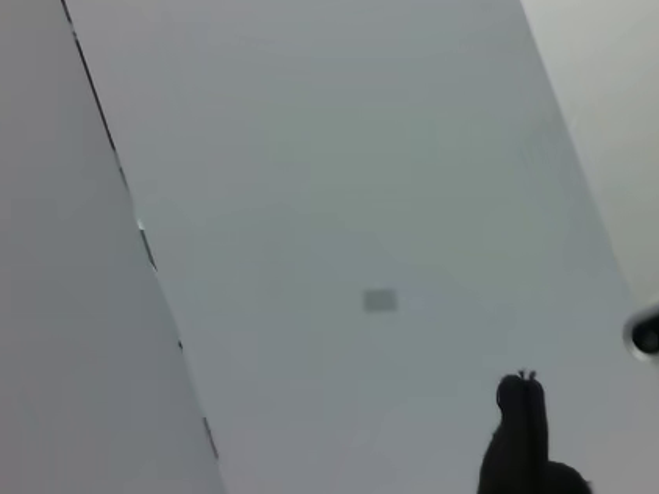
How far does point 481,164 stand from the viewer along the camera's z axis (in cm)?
82.9

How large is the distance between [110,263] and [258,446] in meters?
0.219

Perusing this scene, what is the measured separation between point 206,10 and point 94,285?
27.5 centimetres

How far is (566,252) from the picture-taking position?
0.819m

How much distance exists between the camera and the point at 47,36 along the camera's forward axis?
2.847 feet

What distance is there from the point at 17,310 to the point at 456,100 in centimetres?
40.5

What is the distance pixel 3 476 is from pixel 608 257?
0.505 meters

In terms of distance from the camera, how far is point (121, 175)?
907 millimetres

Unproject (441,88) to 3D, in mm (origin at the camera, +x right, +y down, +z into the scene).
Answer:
(98, -139, 833)

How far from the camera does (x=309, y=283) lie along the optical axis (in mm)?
869

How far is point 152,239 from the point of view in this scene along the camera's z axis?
902mm

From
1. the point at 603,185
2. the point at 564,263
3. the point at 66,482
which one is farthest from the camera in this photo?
the point at 603,185

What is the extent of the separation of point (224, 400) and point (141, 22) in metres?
0.366

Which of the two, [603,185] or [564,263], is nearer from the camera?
[564,263]

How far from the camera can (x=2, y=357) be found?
0.689 m

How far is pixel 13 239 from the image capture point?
2.424 ft

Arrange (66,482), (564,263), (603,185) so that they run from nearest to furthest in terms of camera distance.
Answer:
(66,482)
(564,263)
(603,185)

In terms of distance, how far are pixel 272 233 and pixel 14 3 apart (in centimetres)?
30.8

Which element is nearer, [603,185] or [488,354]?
[488,354]

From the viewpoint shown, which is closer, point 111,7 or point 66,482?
point 66,482

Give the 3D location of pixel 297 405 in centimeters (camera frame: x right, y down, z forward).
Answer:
(-3.0, 14.6, 88.0)

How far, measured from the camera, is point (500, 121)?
0.825 m

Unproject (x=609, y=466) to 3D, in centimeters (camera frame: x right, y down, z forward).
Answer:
(23.5, 18.4, 82.3)
